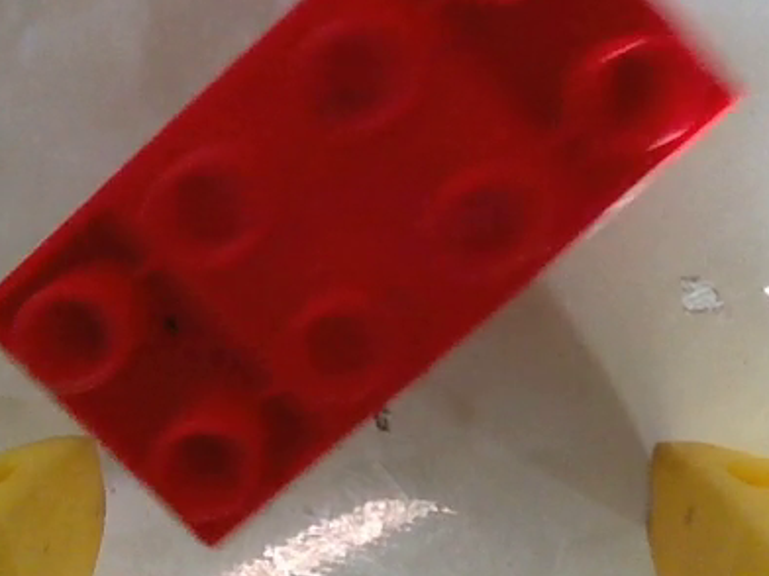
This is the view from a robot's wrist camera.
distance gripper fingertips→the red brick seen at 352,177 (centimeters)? 4.5 cm.
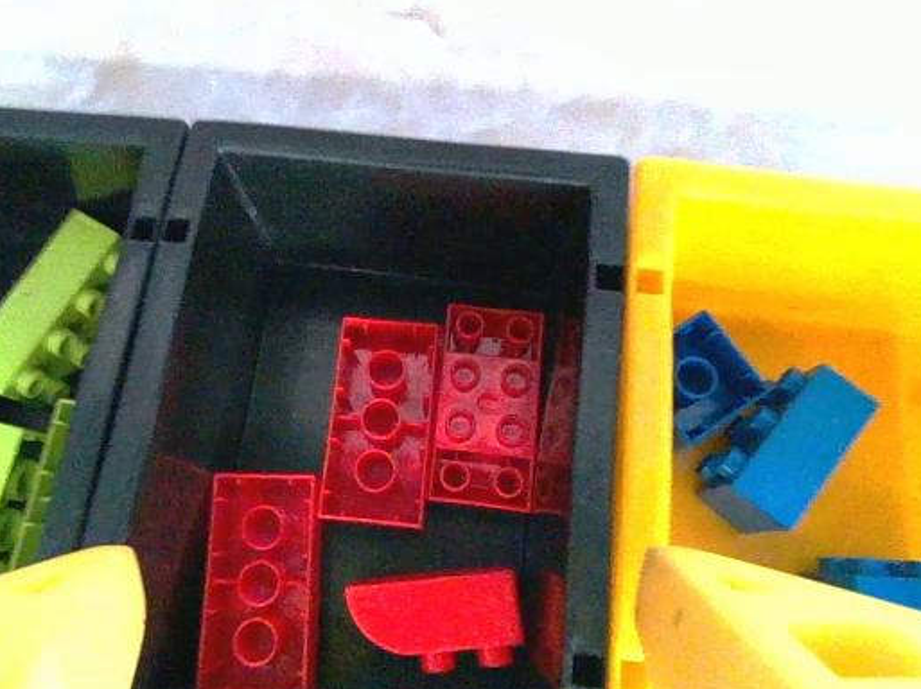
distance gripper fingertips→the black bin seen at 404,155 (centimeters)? 12.3 cm.
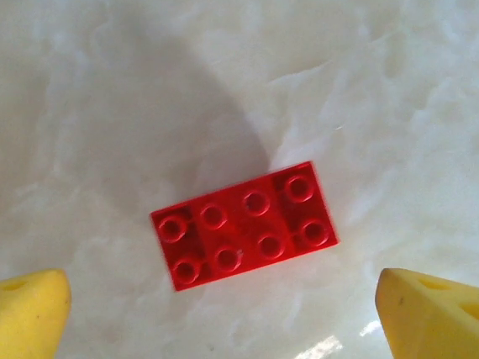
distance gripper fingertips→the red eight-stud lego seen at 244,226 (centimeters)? 3.0 cm.
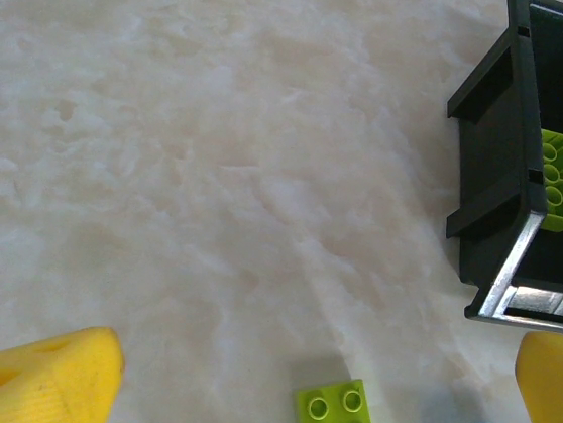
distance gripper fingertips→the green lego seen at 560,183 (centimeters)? 22.4 cm.
